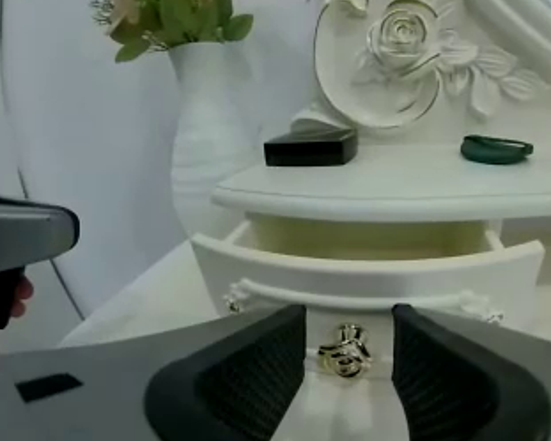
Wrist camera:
Query: What distance separates the small gold knob at pixel (342, 353) from the camera, in mm? No need to be exact. Digits only.
Result: 117
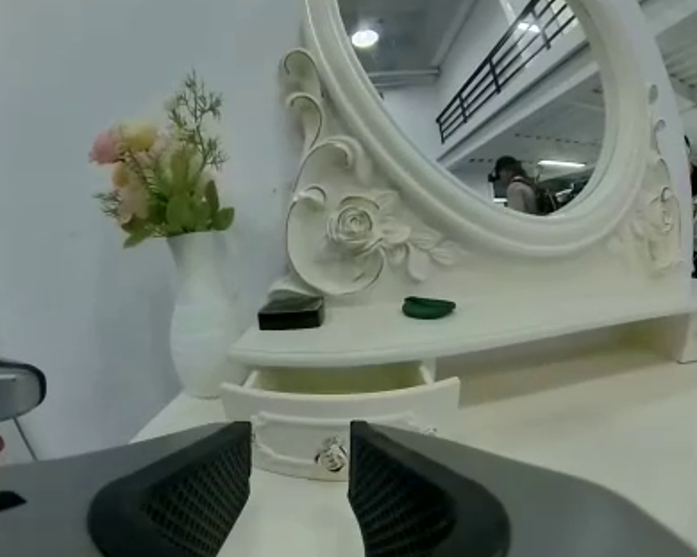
Query: What distance separates the point at (122, 409) from the camera, in mm? No need to be exact. Digits only.
Result: 400
